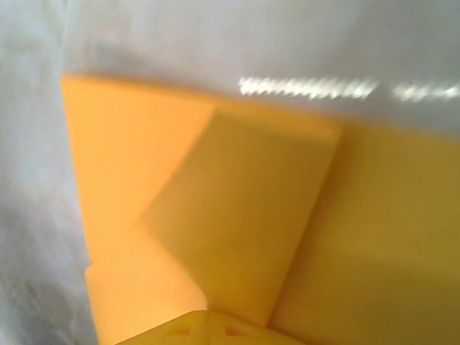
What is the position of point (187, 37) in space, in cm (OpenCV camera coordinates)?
(-0.9, -2.8, 7.9)

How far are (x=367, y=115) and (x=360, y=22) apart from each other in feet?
0.046

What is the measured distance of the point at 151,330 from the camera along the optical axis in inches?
3.05

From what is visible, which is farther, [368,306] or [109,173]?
[109,173]

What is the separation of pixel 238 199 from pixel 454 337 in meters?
0.043

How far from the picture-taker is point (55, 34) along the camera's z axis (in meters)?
0.105

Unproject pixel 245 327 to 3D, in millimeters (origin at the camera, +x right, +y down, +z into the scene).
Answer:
(3, 33, 79)

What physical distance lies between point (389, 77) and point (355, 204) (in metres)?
0.021

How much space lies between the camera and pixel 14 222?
157mm

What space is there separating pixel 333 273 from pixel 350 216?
1.2 centimetres

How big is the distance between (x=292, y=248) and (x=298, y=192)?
1.2 centimetres

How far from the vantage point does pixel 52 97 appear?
0.113 m

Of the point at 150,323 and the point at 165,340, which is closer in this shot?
the point at 165,340

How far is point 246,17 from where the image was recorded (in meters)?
0.070

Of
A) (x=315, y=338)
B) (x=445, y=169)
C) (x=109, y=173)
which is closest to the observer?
(x=445, y=169)

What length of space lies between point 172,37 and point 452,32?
0.168ft

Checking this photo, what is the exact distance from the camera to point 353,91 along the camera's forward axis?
62mm

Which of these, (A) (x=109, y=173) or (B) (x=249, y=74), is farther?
(A) (x=109, y=173)

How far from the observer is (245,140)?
7.3 centimetres

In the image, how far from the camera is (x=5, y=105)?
0.133m

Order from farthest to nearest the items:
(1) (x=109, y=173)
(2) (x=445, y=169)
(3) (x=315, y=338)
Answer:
1. (1) (x=109, y=173)
2. (3) (x=315, y=338)
3. (2) (x=445, y=169)

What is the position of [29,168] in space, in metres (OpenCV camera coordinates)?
(-0.073, -0.002, 0.134)

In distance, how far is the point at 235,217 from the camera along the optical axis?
0.259ft
